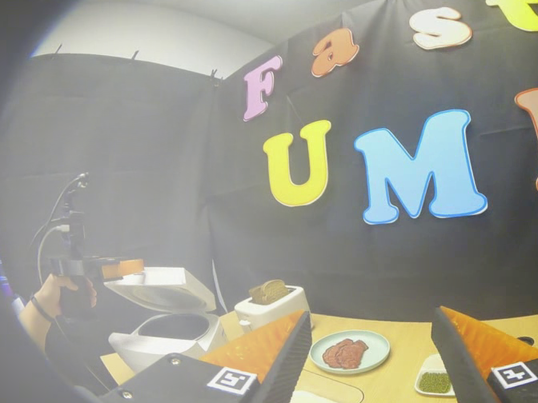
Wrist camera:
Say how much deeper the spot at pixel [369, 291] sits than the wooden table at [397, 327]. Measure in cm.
10.0cm.

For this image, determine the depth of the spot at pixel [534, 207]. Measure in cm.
32.9cm.

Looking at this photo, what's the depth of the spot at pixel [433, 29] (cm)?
50.4cm.

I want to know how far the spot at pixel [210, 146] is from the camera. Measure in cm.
137.9cm.

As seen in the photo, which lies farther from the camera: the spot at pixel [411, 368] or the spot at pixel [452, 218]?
The spot at pixel [452, 218].

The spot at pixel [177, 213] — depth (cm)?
122.5cm.

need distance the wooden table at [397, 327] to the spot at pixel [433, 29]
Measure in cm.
104.9cm.

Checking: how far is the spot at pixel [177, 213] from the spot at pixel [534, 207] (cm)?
135.8cm.

